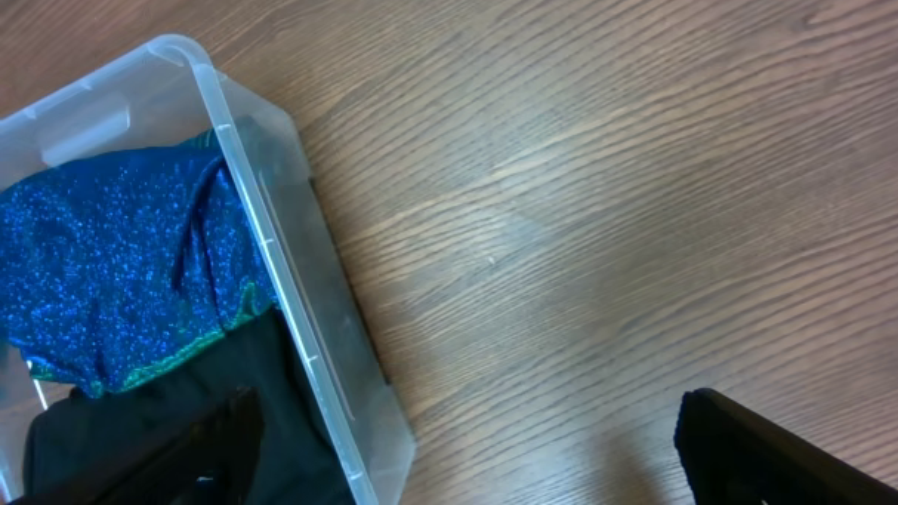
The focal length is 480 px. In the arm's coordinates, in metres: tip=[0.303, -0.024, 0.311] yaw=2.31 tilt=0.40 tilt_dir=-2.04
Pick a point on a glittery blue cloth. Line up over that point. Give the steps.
Glittery blue cloth: pixel (133, 268)
Where the gripper would land: (526, 256)
Offset right in the picture ≈ -0.276 m
Offset up in the picture ≈ -0.004 m
Picture right, in the arm's axes = (cos(yaw), sin(yaw)) = (cos(2.31), sin(2.31)) = (-0.674, 0.739)
Picture up, in the arm's axes = (-sin(yaw), cos(yaw)) = (-0.739, -0.674)
Move = offset right × picture right + offset up × picture up = -0.276 × (-0.674, 0.739) + (-0.004) × (-0.739, -0.674) = (0.189, -0.201) m
Target = tip + move = (0.303, -0.024) + (0.189, -0.201) = (0.492, -0.225) m
Length of the move = √(0.189² + (-0.201)²) = 0.276 m
Lined up to begin with (within 0.02 m)? 0.276 ≥ 0.02, so no
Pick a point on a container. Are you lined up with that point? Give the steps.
Container: pixel (156, 97)
Where the gripper would land: (526, 256)
Offset right in the picture ≈ -0.280 m
Offset up in the picture ≈ 0.124 m
Picture right, in the arm's axes = (cos(yaw), sin(yaw)) = (cos(2.31), sin(2.31)) = (-0.674, 0.739)
Picture up, in the arm's axes = (-sin(yaw), cos(yaw)) = (-0.739, -0.674)
Move = offset right × picture right + offset up × picture up = -0.280 × (-0.674, 0.739) + 0.124 × (-0.739, -0.674) = (0.097, -0.290) m
Target = tip + move = (0.303, -0.024) + (0.097, -0.290) = (0.400, -0.314) m
Length of the move = √(0.097² + (-0.290)²) = 0.306 m
Lined up (within 0.02 m)? 0.306 ≥ 0.02, so no
